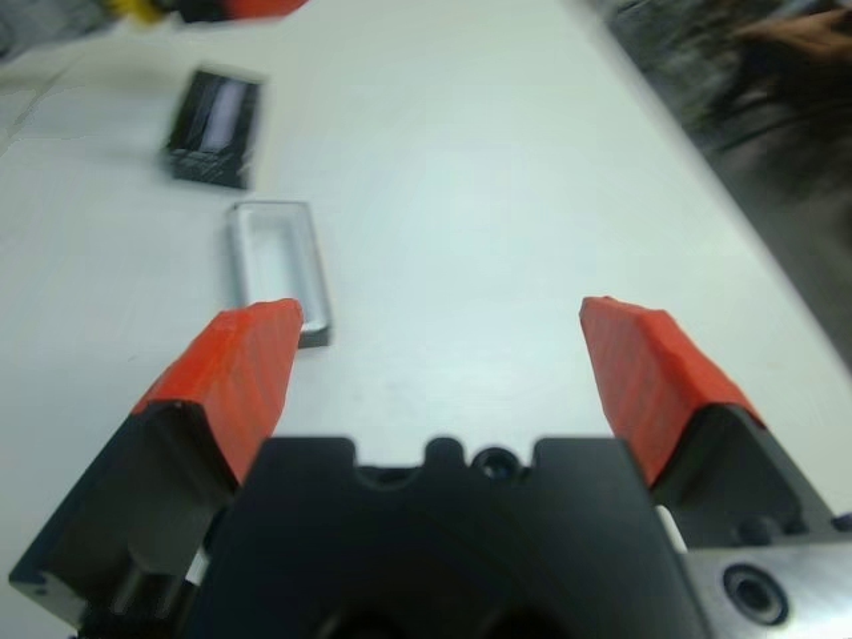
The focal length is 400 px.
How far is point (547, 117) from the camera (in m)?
0.499
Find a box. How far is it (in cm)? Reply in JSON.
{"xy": [277, 266], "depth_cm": 26.7}
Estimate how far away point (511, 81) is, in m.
0.511
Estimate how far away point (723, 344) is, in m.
0.399
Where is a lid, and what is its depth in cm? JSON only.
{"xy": [217, 124], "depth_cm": 28.1}
